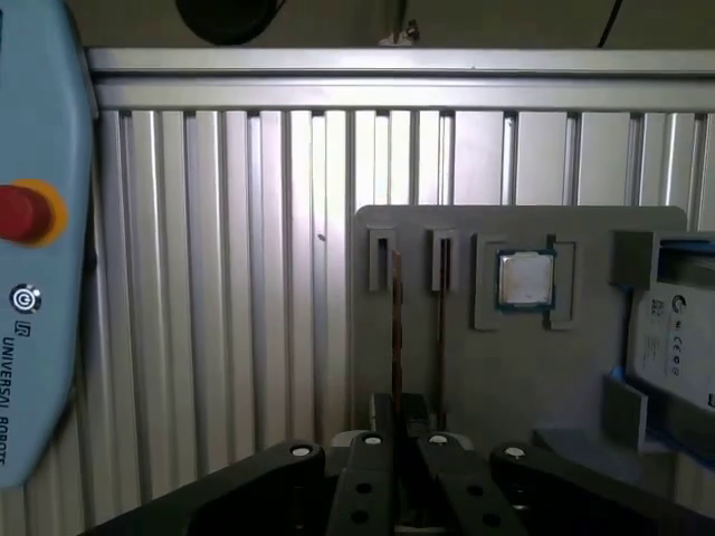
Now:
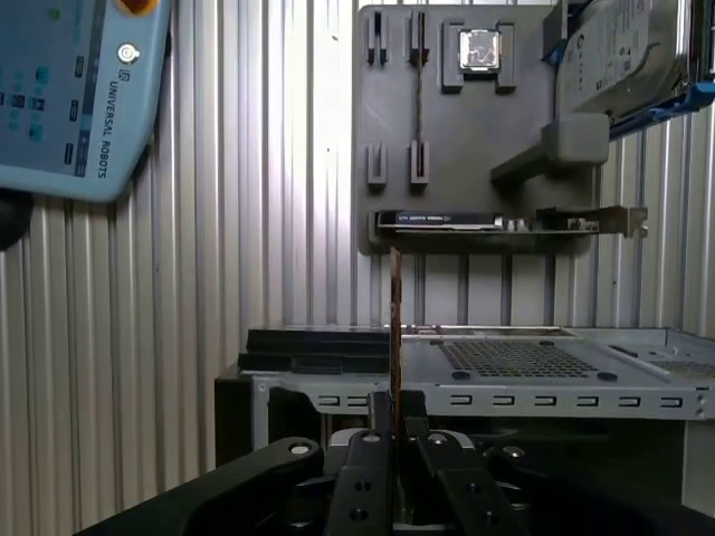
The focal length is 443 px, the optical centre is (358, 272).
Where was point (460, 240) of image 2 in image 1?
hidden
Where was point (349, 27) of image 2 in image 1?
[341, 229]
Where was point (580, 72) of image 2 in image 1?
[676, 347]
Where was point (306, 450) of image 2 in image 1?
on the gripper
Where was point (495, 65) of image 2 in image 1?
[547, 300]
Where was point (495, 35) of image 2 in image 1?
[548, 259]
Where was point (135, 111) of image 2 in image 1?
[42, 376]
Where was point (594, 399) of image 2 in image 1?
out of view
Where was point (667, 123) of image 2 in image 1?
out of view
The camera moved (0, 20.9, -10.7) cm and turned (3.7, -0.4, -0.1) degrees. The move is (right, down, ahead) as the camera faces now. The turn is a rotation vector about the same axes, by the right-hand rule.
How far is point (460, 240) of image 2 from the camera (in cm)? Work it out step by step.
In image 1: hidden, so can't triangulate
Depth by eye ≈ 39.0 cm
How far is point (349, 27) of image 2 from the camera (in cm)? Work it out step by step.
In image 1: (341, 229)
Lens distortion: small
Corrected for the turn = (341, 229) rotated by (-3.7, 0.4, 0.1) degrees = (344, 258)
Disparity in y = 258 - 27 = 231 px
Pixels from centre = 258 - 272 = -14 px
Depth = (focal length * move down - pixels from centre * move ahead) / disparity = (443 * 20.9 - (-14) * (-10.7)) / 231 = (9258.7 - 149.8) / 231 = 9108.9 / 231 = 39.4 cm
